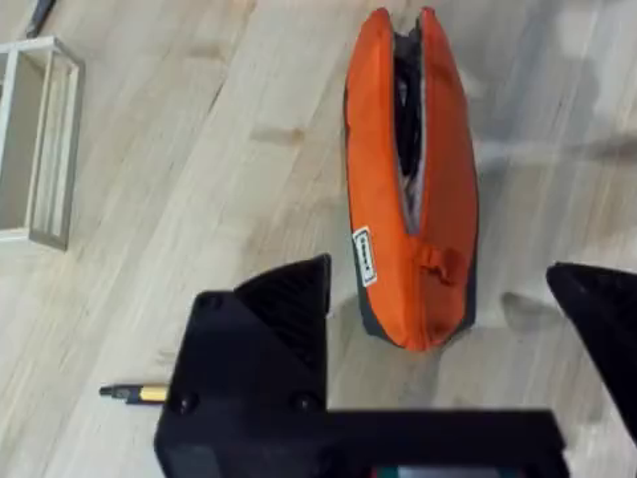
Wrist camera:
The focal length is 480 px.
how far away is the partly unzipped bag at column 414, row 186 from the camera in this shot
Reply in plain English.
Answer:
Roughly 28 centimeters.
please estimate depth for the table at column 203, row 173
Reply in plain English.
Answer:
The table at column 203, row 173 sits about 41 centimeters away.
Tell me if the spot at pixel column 372, row 248 is nearer to the camera than 20 centimeters.
Answer:
No.
Is the camera more than 60 centimeters away from the spot at pixel column 615, row 45?
Answer:
No.
does the spot at pixel column 372, row 337 exceed 46 centimeters in distance from the camera
Answer:
No.
